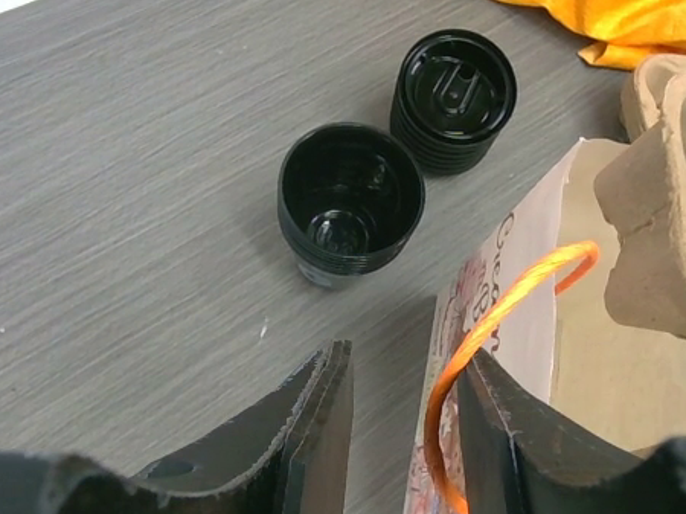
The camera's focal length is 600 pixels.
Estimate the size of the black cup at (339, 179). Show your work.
Actual size ≈ 9.2 cm
Endpoints: (315, 130), (383, 266)
Size in pixels = √((383 - 315)² + (266 - 130)²) = 152 px
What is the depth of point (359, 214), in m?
0.444
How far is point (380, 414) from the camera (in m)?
0.456
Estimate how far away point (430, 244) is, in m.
0.502
